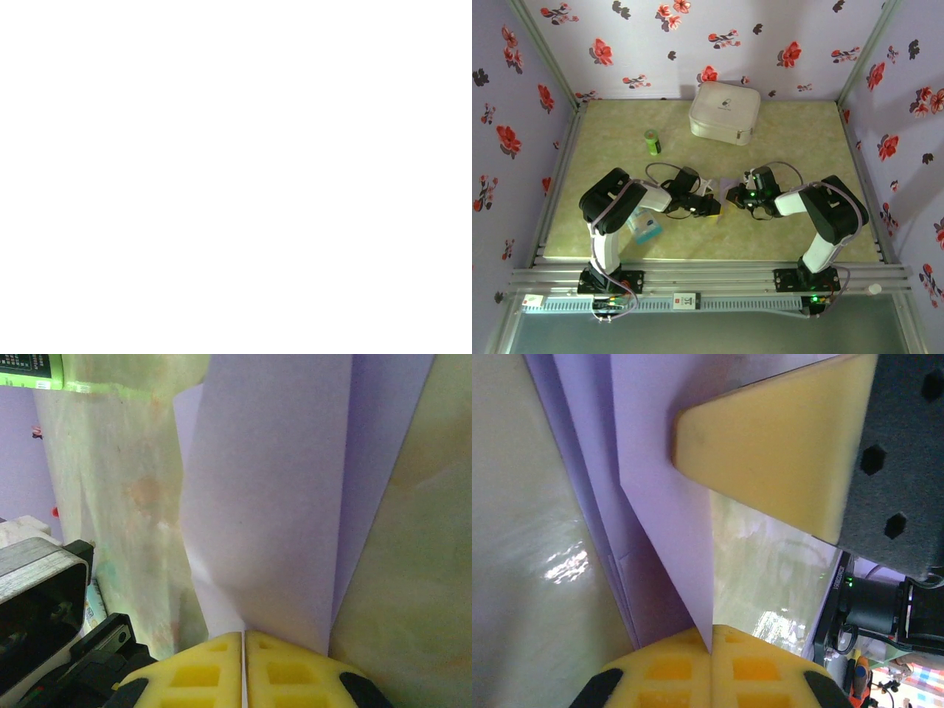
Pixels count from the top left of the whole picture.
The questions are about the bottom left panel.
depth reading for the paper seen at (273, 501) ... 0.072 m
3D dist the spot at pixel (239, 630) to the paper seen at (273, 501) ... 0.050 m
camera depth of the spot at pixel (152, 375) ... 0.127 m
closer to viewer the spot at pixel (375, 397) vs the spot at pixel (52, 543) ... The spot at pixel (375, 397)
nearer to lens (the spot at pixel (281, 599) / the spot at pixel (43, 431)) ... The spot at pixel (281, 599)
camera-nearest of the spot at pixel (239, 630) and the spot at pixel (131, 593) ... The spot at pixel (239, 630)
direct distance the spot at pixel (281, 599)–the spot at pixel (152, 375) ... 0.112 m
